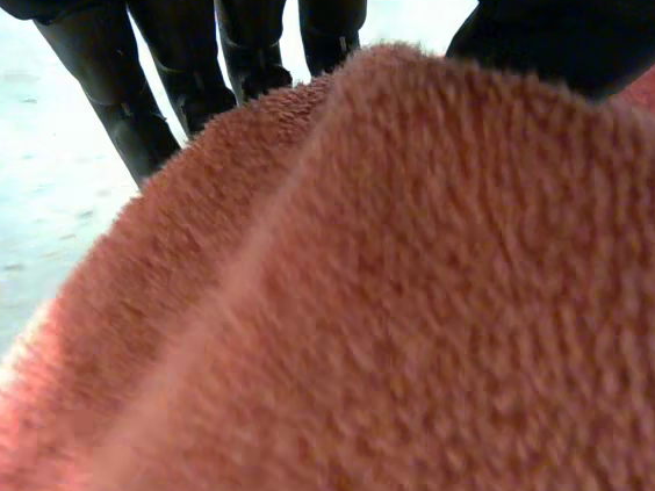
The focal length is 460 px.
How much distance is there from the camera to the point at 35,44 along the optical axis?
693mm

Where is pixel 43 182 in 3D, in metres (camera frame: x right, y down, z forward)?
(-0.373, -0.082, 0.586)

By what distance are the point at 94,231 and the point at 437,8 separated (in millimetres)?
782

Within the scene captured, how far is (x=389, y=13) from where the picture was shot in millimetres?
891

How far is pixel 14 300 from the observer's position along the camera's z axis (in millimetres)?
511

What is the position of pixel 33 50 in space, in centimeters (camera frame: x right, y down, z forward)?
(-45.3, -30.0, 68.5)

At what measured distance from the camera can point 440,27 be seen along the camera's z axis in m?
0.897

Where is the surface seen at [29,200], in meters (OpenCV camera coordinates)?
(-0.382, -0.058, 0.571)

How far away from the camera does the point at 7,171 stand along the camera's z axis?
1.915 ft

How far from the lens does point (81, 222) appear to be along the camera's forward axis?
1.873ft

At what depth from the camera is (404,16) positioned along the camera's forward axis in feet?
2.934

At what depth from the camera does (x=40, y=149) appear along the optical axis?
608mm

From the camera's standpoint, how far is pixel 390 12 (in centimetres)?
89.2
